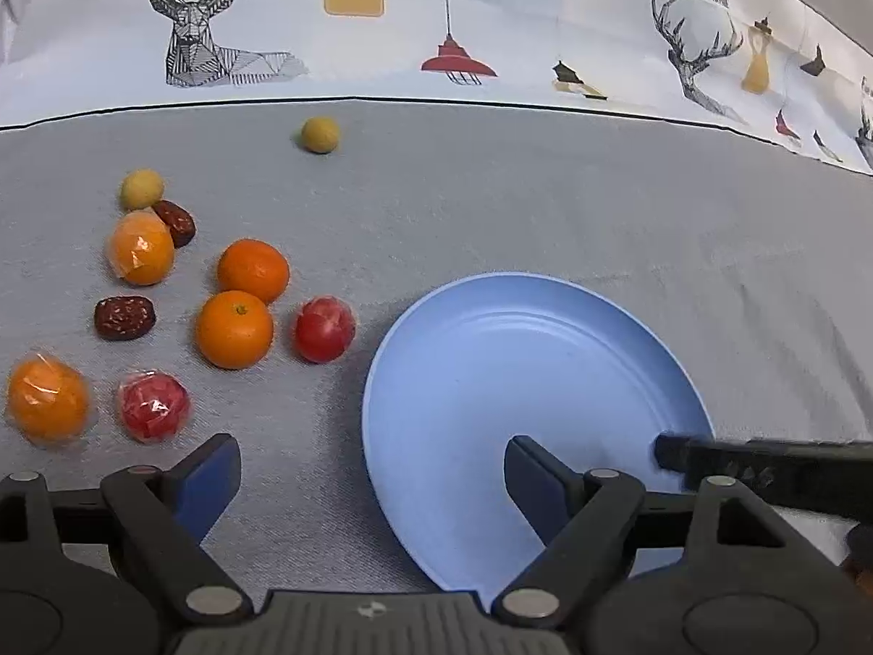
Operator: Because of the grey cloth at (x=791, y=279), which side of the frame is the safe lane, left or right?
Robot: left
Operator: Is less or more of the grey cloth at (x=791, y=279) found on the photo's right half than on its left half?
Robot: more
Operator: If the photo were flipped upside down, which of the tomato at (x=325, y=325) or the small yellow fruit at (x=144, y=188) would end up nearer the bottom edge?
Robot: the small yellow fruit
Operator: Because of the small yellow fruit at (x=144, y=188), which side of the frame is the safe lane, left or right?
Robot: right
Operator: Would tapping the small yellow fruit at (x=144, y=188) from the right move it closer to the middle of the image?
Robot: no
